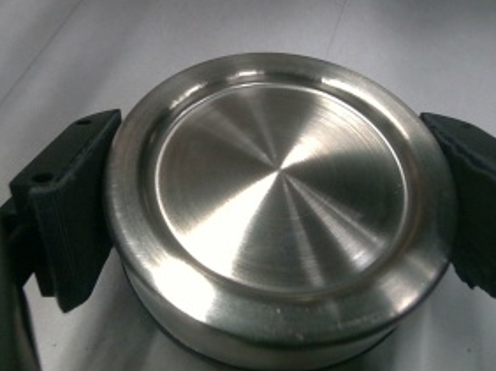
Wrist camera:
The round steel lid at (282, 194) less wide than 3 centimetres? (Y/N)
N.
